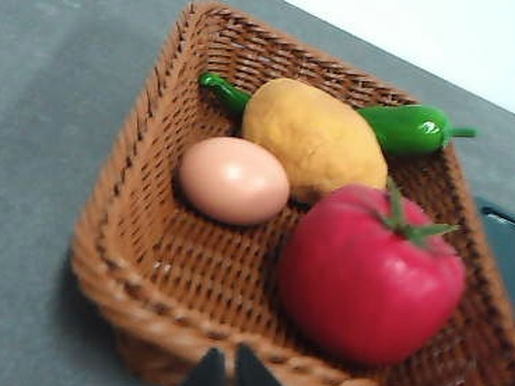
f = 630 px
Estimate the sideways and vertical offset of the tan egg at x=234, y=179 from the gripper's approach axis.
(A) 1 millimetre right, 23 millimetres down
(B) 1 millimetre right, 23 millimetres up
(A) 1 millimetre right, 23 millimetres down
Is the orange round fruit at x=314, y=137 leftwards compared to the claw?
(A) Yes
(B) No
(B) No
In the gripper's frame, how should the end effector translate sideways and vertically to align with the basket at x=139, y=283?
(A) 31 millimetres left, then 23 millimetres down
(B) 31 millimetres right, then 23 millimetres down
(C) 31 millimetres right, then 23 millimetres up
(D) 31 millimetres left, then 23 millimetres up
(A) 31 millimetres left, then 23 millimetres down
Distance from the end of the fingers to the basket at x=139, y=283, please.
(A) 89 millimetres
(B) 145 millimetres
(A) 89 millimetres
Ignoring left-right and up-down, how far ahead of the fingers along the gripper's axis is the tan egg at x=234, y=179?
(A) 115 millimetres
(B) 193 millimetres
(B) 193 millimetres
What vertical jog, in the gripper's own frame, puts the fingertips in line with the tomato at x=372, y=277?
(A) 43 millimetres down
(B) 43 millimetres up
(A) 43 millimetres down
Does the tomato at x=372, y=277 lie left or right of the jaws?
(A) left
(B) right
(B) right
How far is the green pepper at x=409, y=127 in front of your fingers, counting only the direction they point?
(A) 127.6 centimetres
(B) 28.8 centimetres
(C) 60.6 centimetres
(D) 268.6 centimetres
(B) 28.8 centimetres
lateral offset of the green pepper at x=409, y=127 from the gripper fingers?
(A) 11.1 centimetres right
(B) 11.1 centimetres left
(A) 11.1 centimetres right
